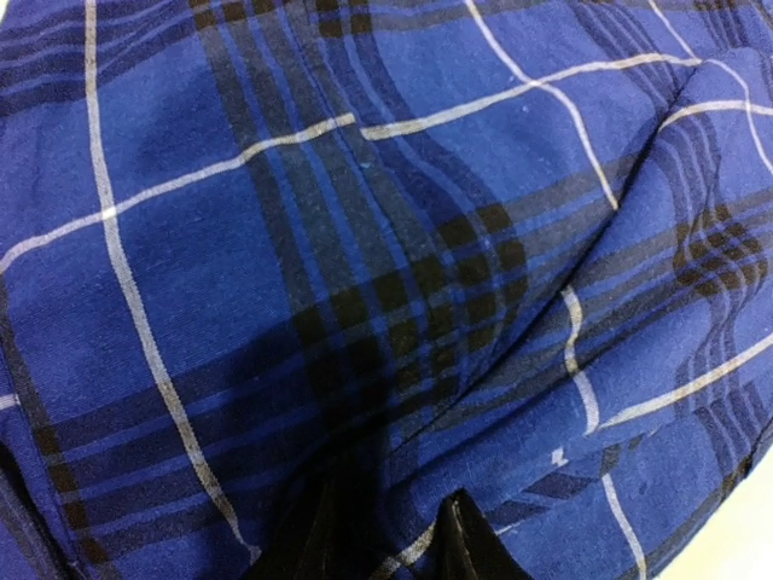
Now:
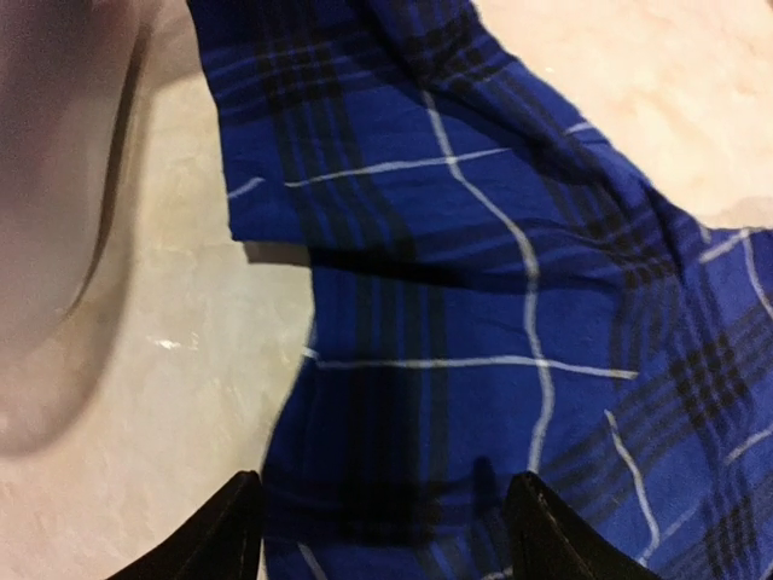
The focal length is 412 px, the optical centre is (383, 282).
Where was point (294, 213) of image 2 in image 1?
out of view
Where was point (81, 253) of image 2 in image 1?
out of view
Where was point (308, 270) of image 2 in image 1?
out of view
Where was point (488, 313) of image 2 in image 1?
out of view
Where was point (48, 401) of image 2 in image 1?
out of view
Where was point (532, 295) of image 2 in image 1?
out of view
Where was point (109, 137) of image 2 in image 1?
out of view
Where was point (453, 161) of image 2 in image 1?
out of view
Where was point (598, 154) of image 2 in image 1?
out of view
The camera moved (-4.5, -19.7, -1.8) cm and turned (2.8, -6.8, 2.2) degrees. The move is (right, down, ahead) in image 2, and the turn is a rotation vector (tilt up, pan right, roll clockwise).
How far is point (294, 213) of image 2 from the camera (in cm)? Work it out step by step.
Match in image 1: out of view, so can't triangulate
Depth ~ 13.6 cm
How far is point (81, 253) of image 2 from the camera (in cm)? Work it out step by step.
Match in image 1: out of view, so can't triangulate
Depth ~ 13.8 cm
